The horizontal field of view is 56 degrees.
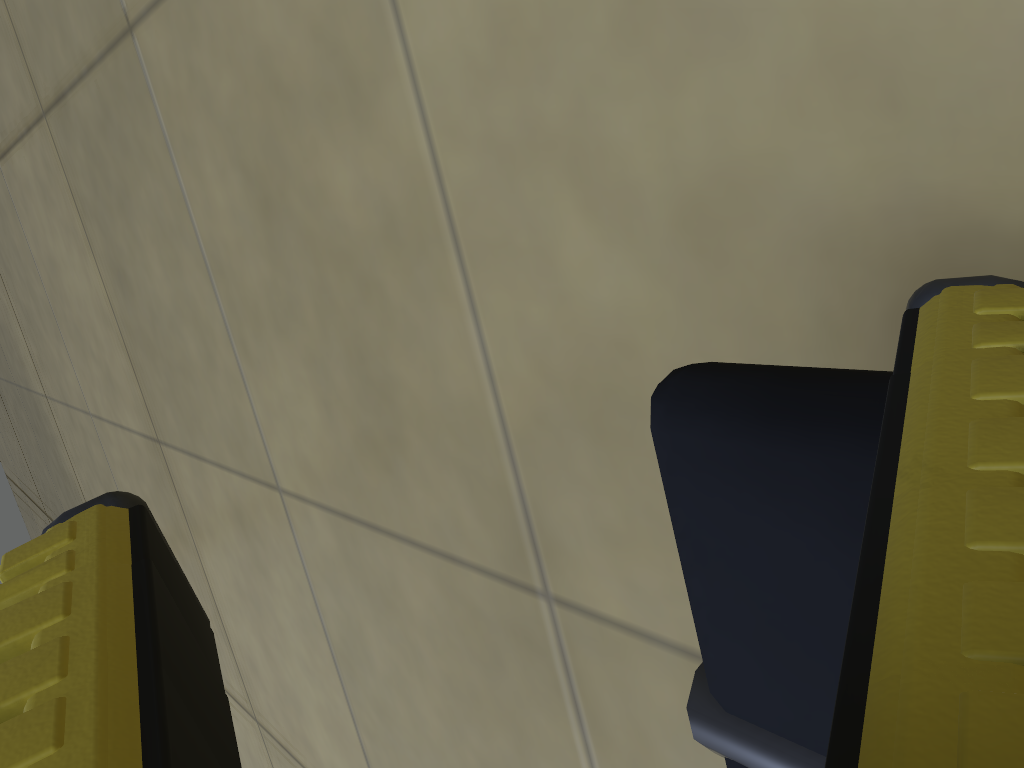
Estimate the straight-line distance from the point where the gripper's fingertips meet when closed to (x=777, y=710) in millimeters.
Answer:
158

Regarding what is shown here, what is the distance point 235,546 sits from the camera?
1320mm

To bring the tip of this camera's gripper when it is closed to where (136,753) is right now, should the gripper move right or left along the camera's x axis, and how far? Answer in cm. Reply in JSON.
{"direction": "left", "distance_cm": 3.7}

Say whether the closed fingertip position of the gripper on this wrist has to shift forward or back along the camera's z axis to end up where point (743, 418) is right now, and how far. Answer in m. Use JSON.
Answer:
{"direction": "forward", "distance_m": 0.096}

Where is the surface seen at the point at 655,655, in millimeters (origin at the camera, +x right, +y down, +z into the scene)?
(87, 164, 583)

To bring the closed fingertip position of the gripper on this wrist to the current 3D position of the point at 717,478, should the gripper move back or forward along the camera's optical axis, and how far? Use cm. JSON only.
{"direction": "forward", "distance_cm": 10.8}

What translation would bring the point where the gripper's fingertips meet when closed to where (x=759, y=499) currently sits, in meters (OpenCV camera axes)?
(0.059, 0.015, 0.099)

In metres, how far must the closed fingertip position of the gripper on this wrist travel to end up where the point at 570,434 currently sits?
0.44

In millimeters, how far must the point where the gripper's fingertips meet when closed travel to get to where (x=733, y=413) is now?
112

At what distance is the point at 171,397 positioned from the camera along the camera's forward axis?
4.355 feet

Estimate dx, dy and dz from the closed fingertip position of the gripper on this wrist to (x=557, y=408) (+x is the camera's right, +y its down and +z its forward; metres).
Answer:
(0.025, 0.001, 0.439)

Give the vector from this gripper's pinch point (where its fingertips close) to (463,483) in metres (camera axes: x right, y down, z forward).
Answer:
(-0.038, 0.060, 0.570)

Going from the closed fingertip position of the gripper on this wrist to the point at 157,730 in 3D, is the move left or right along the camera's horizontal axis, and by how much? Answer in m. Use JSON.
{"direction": "left", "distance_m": 0.036}

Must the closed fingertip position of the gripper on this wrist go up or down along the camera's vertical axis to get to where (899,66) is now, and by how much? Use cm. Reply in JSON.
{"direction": "up", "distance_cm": 12.4}

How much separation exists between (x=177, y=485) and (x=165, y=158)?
2.085 ft

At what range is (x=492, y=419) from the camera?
645mm

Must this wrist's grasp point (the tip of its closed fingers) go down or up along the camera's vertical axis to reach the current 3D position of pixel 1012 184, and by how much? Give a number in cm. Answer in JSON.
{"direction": "up", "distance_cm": 7.9}

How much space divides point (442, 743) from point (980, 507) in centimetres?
91.7

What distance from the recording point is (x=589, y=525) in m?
0.59

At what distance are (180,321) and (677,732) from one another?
815 millimetres
